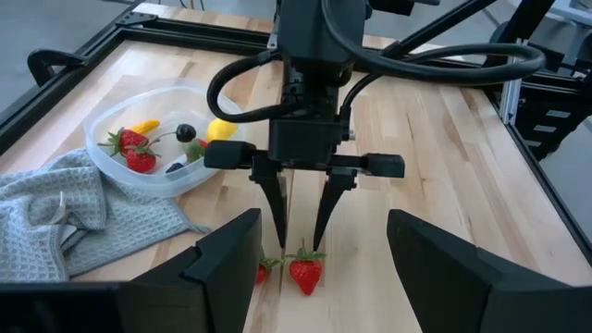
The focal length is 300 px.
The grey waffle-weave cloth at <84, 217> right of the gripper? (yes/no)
no
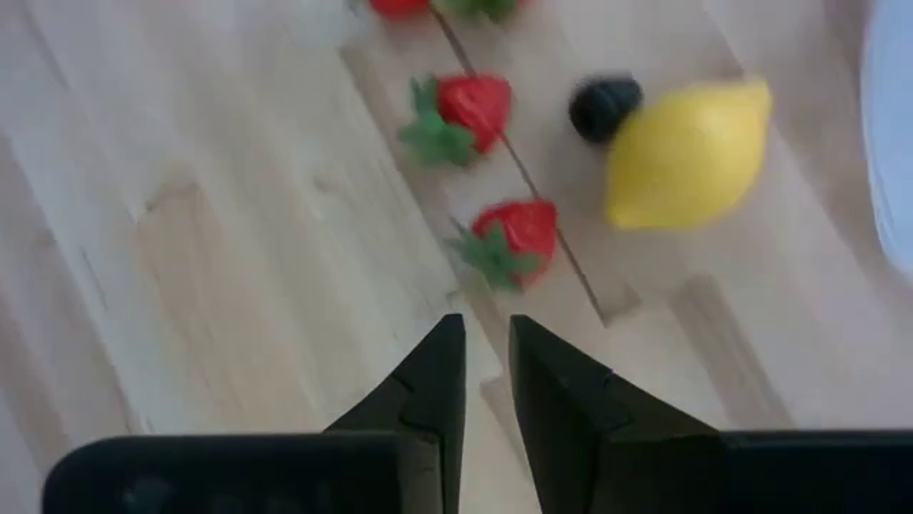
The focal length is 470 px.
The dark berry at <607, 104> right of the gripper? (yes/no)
yes
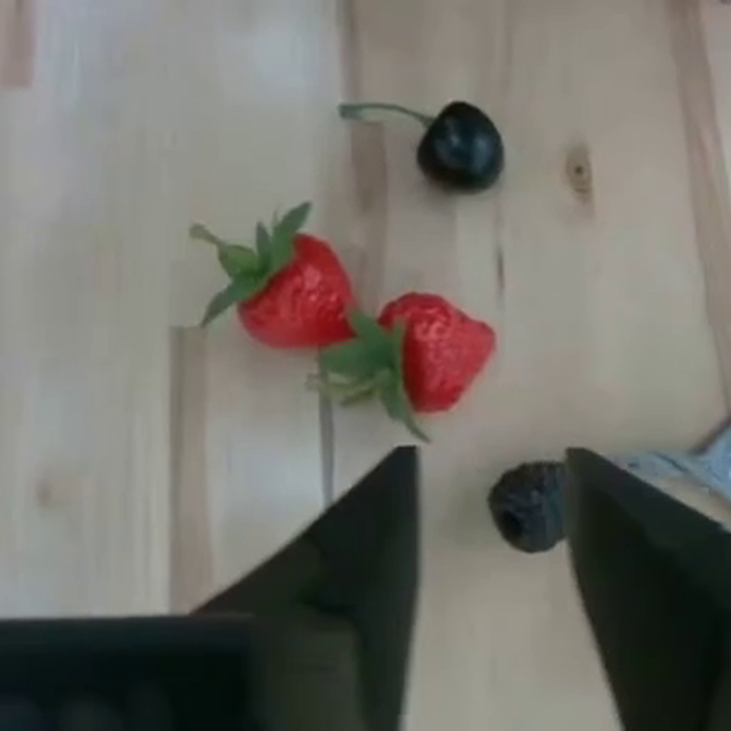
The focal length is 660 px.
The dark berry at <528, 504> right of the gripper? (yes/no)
yes
